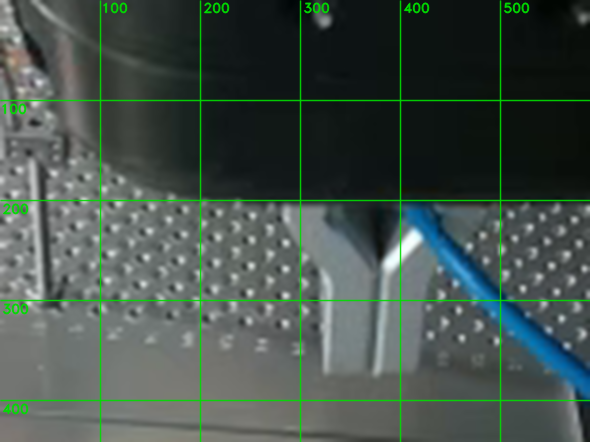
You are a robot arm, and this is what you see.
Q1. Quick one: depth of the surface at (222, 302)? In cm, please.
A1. 64.0

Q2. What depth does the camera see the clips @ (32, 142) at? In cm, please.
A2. 54.7

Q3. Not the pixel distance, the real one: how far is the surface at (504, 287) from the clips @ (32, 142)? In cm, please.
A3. 28.5

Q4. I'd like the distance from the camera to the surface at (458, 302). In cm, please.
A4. 66.2

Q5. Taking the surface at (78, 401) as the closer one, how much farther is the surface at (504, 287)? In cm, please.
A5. 8.7

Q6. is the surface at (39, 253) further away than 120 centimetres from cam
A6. no

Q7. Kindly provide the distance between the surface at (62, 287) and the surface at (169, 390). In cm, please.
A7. 8.9

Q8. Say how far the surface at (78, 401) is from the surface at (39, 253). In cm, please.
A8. 8.1

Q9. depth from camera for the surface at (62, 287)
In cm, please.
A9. 63.2

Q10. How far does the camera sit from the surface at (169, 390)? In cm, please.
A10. 59.5

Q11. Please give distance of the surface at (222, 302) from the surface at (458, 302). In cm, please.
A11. 13.6

